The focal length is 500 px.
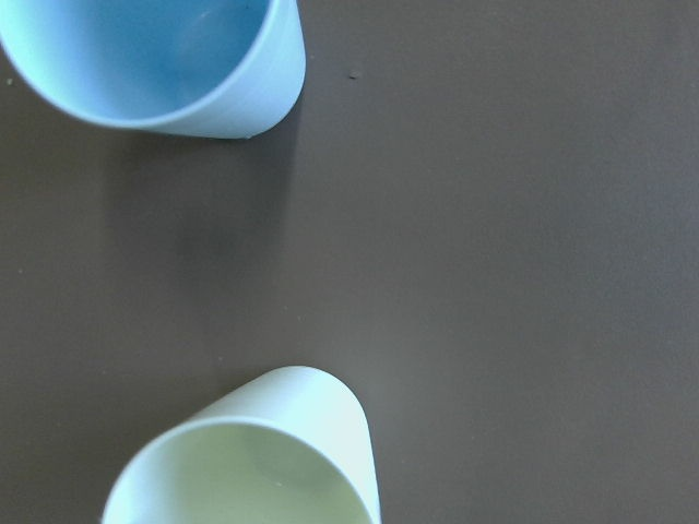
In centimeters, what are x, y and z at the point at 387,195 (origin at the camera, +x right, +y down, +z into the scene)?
(1.5, -2.6, 20.2)

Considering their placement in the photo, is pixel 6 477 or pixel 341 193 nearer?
pixel 341 193

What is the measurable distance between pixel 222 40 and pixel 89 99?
0.078 meters

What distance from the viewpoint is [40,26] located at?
137mm

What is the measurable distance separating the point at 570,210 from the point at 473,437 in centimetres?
9.9

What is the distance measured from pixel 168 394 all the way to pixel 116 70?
13.1cm

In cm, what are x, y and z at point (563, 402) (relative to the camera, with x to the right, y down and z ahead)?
(8.5, 5.7, 20.1)

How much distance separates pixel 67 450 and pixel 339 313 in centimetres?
13.8

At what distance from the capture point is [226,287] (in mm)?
211

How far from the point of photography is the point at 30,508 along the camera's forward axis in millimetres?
228

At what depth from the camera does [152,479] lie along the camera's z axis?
15.5cm

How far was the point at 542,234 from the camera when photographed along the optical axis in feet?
0.647

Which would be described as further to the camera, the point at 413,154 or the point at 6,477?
the point at 6,477

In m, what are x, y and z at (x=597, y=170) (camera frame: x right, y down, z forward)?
(0.095, -0.034, 0.193)

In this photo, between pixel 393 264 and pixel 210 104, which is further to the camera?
pixel 393 264

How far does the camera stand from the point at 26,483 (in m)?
0.228

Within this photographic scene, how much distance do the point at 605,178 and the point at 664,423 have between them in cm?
9.9

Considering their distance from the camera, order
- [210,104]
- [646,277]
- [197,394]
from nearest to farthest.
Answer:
[210,104], [646,277], [197,394]

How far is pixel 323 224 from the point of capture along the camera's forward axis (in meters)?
0.205

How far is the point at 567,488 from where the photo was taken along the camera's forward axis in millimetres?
204

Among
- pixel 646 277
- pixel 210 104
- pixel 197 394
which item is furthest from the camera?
pixel 197 394

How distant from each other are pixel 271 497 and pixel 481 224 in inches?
5.45

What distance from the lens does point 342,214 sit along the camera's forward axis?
0.204 metres
